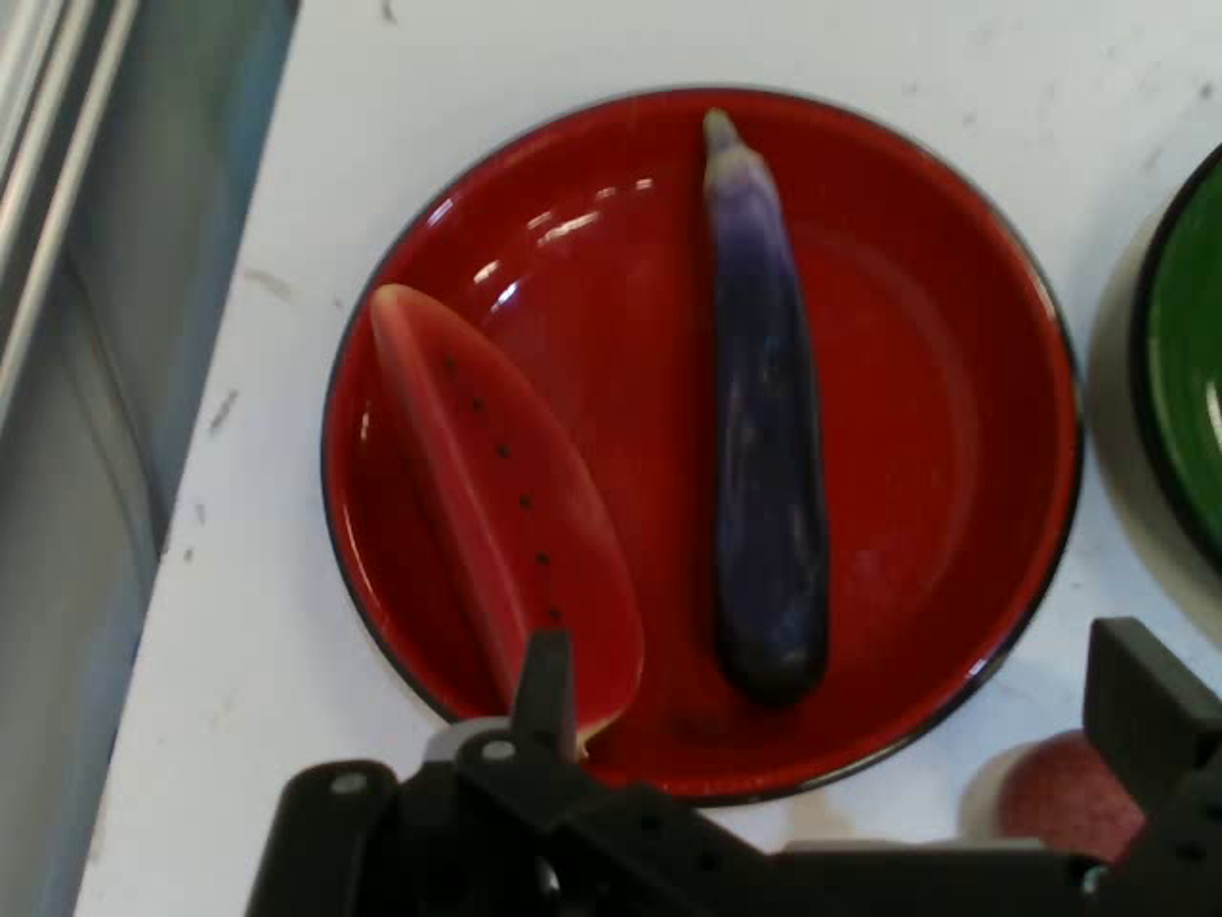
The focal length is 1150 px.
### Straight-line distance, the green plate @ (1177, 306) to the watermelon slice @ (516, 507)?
That's roughly 220 mm.

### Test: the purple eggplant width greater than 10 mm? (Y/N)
Y

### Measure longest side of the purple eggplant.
183 mm.

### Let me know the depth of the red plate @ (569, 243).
The depth is 432 mm.

